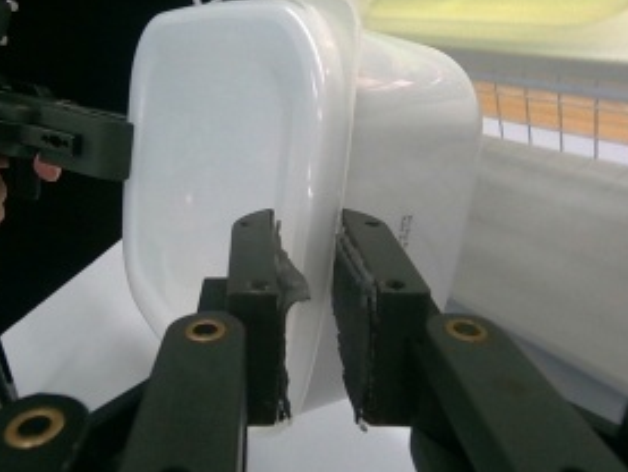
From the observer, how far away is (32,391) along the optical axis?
1.470 feet

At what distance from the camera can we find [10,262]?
117.6 centimetres

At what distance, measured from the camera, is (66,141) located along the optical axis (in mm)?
183

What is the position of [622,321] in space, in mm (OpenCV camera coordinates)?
(174, 48, 299)

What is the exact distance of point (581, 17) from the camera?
180mm

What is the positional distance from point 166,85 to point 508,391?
0.15 m

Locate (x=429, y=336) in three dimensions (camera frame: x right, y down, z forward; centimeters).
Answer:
(1.6, 1.4, 7.2)

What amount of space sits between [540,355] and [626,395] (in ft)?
0.15

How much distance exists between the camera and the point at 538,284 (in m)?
0.33

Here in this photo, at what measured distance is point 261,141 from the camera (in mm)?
125

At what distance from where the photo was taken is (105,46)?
105.2 cm

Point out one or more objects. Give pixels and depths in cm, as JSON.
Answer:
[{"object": "container", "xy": [239, 123], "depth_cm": 13.7}]

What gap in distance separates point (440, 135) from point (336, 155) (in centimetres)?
6.7

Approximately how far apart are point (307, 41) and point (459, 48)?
11.8 cm

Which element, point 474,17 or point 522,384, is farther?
point 474,17

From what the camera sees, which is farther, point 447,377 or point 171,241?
point 171,241

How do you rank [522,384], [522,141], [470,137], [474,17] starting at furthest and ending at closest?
[522,141]
[474,17]
[470,137]
[522,384]

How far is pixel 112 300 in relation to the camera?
500mm
